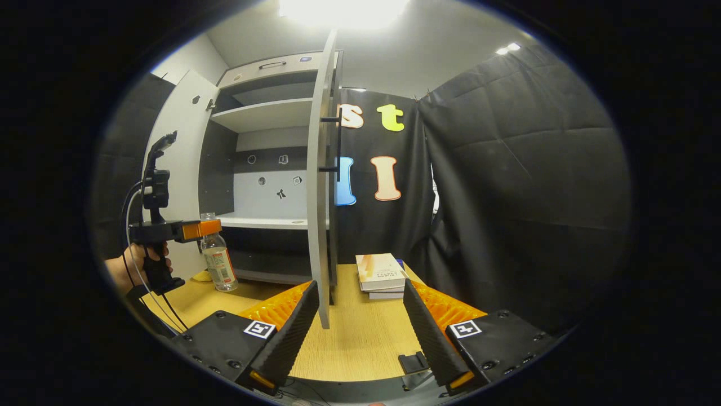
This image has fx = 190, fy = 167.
estimated depth of the table at (355,338): 39.2 cm.
range to the spot at (353,122): 98.5 cm.
the spot at (321,87) depth value: 24.0 cm.
the spot at (360,332) camera distance: 42.1 cm.
range the table at (355,338) to the spot at (358,294): 25.5 cm.
depth to the spot at (358,294): 64.4 cm.
distance camera to the spot at (450,179): 90.1 cm.
depth to the spot at (389,191): 103.0 cm.
